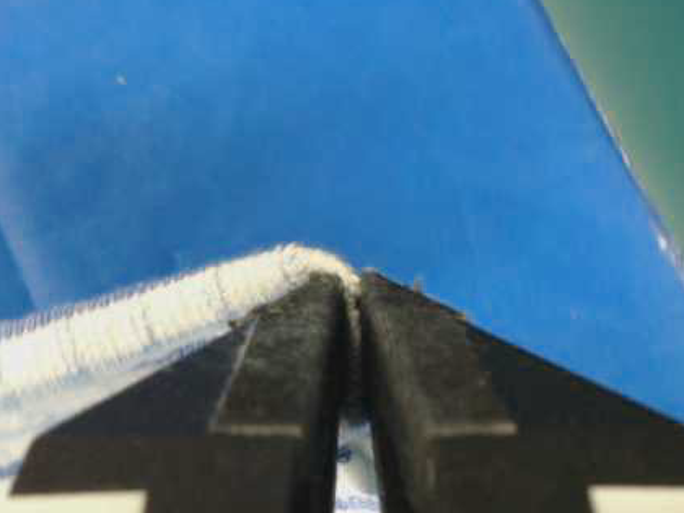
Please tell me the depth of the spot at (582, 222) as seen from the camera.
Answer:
0.317m.
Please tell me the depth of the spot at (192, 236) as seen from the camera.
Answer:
0.302m.
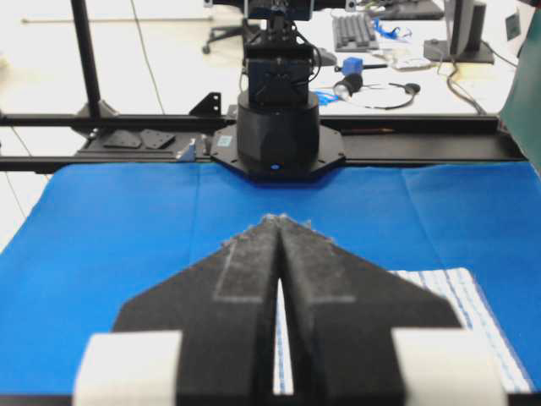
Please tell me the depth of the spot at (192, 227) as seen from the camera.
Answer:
0.670m.
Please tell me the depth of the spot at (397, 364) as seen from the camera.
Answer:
0.079m.
